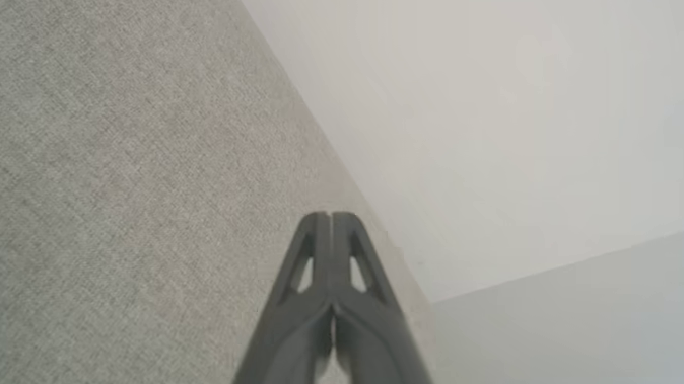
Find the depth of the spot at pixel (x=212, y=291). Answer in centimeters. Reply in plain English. About 23.5 cm.
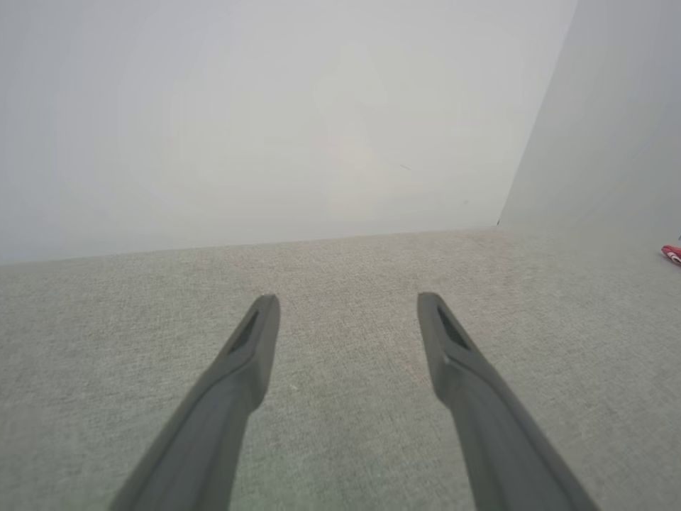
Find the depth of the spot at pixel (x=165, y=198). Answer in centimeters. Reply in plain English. About 45.1 cm.
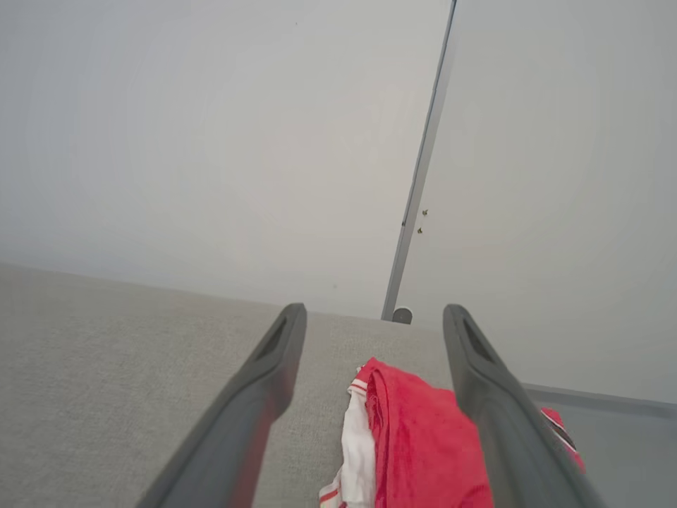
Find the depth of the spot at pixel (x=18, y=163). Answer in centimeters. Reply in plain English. About 62.3 cm.
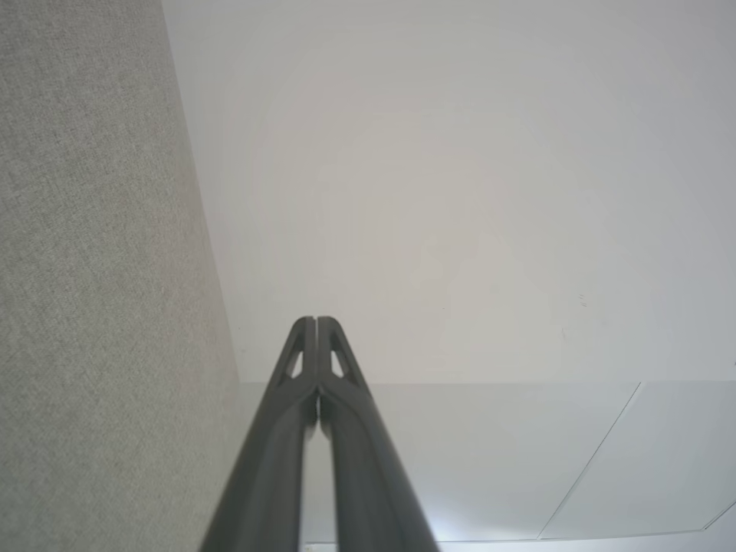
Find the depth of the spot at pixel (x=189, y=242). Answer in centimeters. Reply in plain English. About 32.7 cm.
